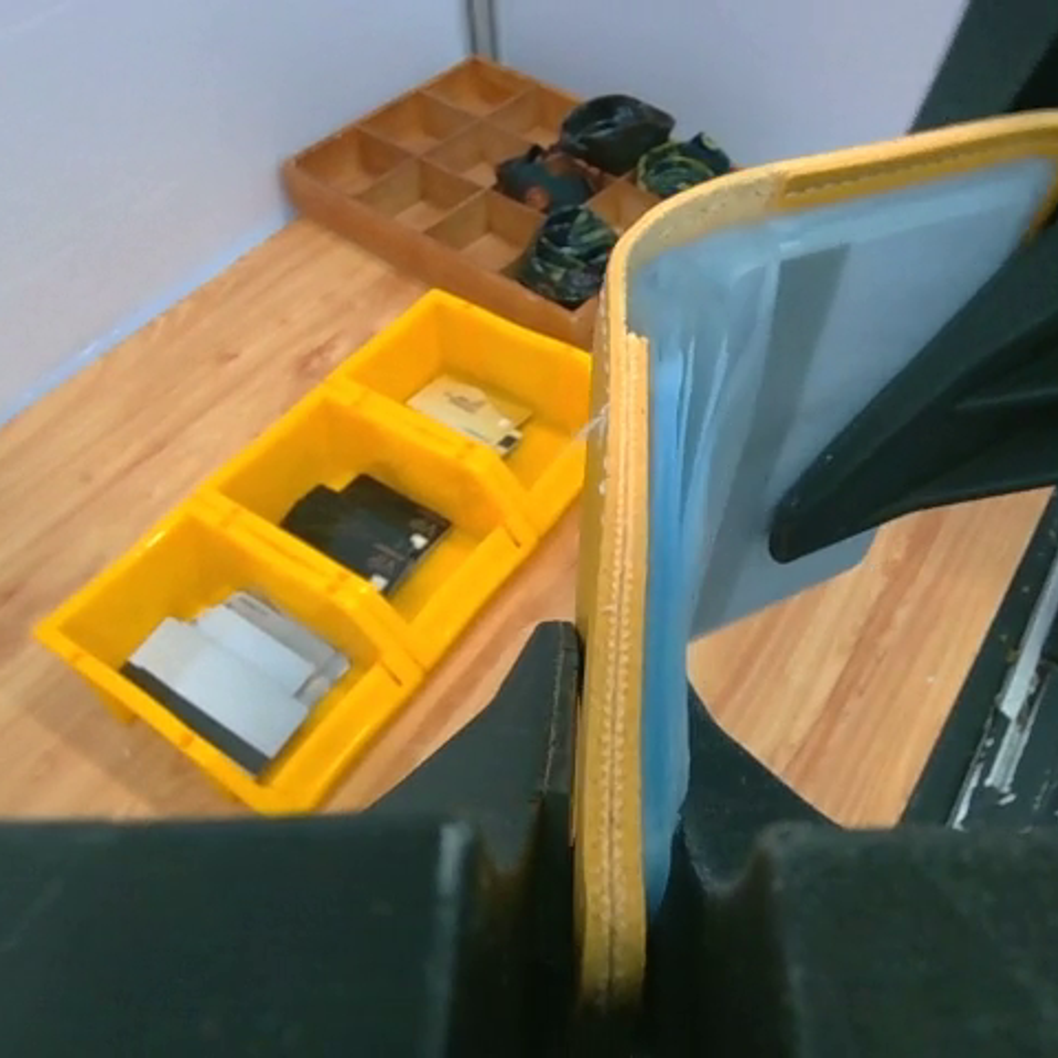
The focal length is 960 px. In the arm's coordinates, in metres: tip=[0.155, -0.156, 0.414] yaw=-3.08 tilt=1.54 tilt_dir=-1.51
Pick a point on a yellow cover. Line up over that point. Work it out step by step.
Yellow cover: pixel (779, 188)
Going straight down, the gripper lands at: (618, 657)
Gap right in the picture ≈ 0.019 m
Gap up in the picture ≈ 0.025 m
Picture right, in the arm's axes = (cos(yaw), sin(yaw)) = (cos(-3.08), sin(-3.08)) = (-0.998, -0.062)
Picture up, in the arm's axes = (-sin(yaw), cos(yaw)) = (0.062, -0.998)
Move = gap right × picture right + gap up × picture up = 0.019 × (-0.998, -0.062) + 0.025 × (0.062, -0.998) = (-0.017, -0.026) m
Target = tip + move = (0.155, -0.156) + (-0.017, -0.026) = (0.138, -0.182) m
Distance to move = √((-0.017)² + (-0.026)²) = 0.031 m
Lined up already (within 0.02 m)? 0.031 ≥ 0.02, so no
